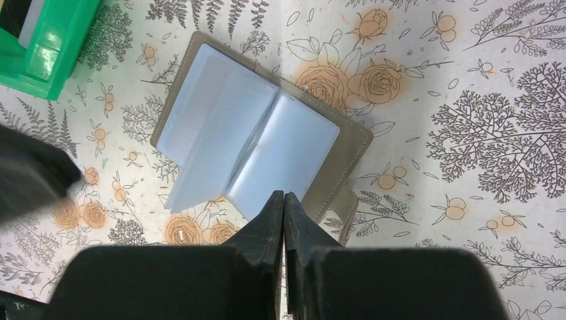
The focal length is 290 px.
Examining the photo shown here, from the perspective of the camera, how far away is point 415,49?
18.5 cm

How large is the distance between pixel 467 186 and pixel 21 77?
0.350 meters

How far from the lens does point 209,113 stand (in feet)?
0.739

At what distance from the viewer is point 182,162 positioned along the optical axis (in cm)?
24.1

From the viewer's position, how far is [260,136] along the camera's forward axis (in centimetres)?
22.0

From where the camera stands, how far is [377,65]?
0.193m

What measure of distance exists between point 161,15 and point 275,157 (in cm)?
15.3

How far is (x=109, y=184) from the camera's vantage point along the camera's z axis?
0.908ft

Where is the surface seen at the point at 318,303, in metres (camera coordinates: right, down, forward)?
(0.004, 0.015, 0.031)

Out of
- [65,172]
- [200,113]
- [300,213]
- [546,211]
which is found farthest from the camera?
[200,113]

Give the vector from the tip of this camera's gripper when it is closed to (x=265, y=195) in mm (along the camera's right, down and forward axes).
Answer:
(-15, 7, 78)

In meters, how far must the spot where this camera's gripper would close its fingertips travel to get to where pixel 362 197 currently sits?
0.080

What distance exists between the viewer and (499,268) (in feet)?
0.608

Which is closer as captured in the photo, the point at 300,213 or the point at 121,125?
the point at 300,213

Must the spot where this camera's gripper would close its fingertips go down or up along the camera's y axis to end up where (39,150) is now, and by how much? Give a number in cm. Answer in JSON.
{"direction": "up", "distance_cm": 2.2}

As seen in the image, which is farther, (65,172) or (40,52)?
(40,52)

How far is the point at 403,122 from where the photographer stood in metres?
0.193

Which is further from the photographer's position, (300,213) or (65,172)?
(300,213)

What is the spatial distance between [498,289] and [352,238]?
0.098 m

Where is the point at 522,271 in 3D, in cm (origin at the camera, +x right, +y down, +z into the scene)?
(15.0, 6.9, 18.2)

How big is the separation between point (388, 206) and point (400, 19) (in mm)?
125

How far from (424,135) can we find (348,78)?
63 millimetres

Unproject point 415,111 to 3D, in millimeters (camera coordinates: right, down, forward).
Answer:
(85, -35, 189)

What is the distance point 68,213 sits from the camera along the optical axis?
0.979 feet

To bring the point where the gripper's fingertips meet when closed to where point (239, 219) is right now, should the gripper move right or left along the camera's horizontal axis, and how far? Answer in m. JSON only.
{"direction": "left", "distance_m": 0.038}

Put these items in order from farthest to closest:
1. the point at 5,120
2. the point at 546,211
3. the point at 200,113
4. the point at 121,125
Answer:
the point at 5,120
the point at 121,125
the point at 200,113
the point at 546,211

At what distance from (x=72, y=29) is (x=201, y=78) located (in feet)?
0.362
